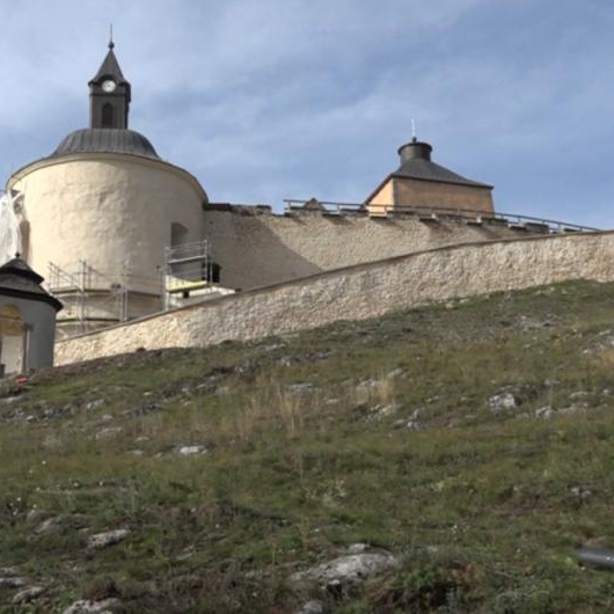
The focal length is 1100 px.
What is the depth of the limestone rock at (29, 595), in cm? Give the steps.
Edges: (11, 602), (47, 589)
Actual size ≈ 27.3 cm
Size in the image = √((47 − 11)² + (602 − 589)²) = 38 px
Distance from the camera = focal length × actual size ÷ size in the image = 1100 × 27.3 ÷ 38 = 790.3 cm
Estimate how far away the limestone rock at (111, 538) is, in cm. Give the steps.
Edges: (87, 543), (129, 534)
Actual size ≈ 35.9 cm
Size in the image = √((129 − 87)² + (543 − 534)²) = 43 px
Distance from the camera = focal length × actual size ÷ size in the image = 1100 × 35.9 ÷ 43 = 918.4 cm
